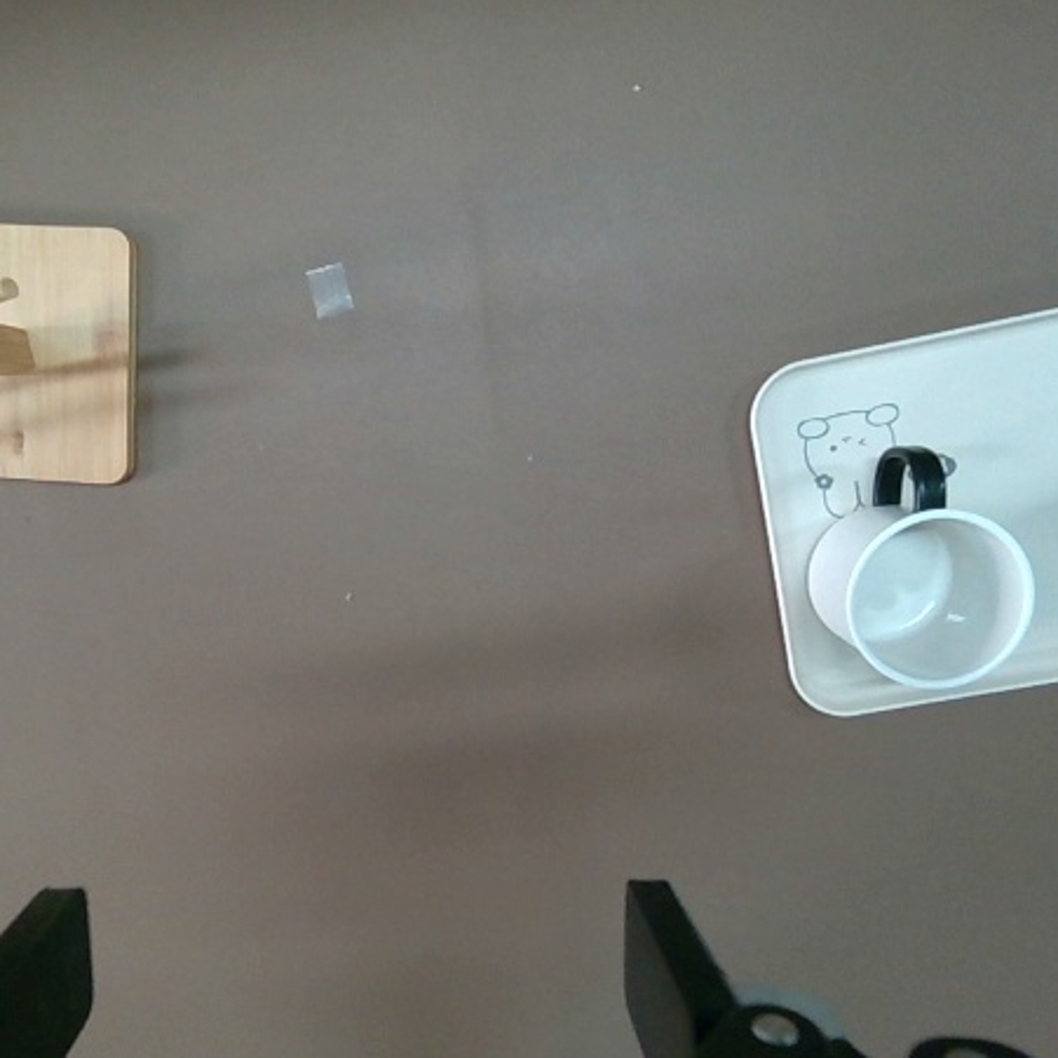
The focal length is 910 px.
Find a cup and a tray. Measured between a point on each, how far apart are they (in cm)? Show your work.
Cup: pixel (925, 587), depth ≈ 55.7 cm
Tray: pixel (1035, 404), depth ≈ 53.8 cm
Difference in the image plane ≈ 12.3 cm
Depth difference = 55.7 - 53.8 = 1.9 cm
Straight-line distance = √(difference in the image plane² + depth difference²) = √(12.3² + 1.9²) = 12.4 cm
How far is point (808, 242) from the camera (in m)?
0.539
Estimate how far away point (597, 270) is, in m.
0.552
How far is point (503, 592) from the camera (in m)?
0.583
